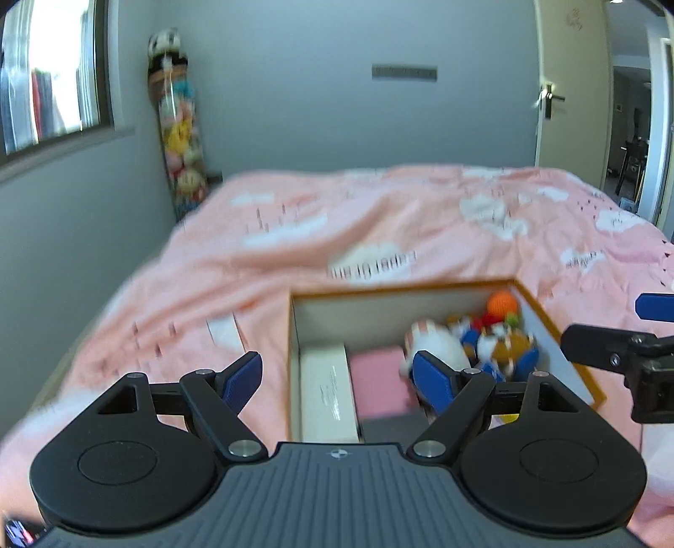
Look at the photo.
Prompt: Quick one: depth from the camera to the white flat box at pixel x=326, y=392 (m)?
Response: Approx. 0.34 metres.

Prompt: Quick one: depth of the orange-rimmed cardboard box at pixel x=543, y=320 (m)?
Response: Approx. 0.31 metres.

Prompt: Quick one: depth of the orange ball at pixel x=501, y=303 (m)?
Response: Approx. 0.36 metres.

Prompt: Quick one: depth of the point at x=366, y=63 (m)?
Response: Approx. 1.63 metres.

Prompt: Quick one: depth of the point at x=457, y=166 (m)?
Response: Approx. 1.15 metres.

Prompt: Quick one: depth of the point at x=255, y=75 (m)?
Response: Approx. 1.67 metres.

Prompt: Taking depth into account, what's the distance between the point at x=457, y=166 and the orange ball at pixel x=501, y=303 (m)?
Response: Approx. 0.98 metres.

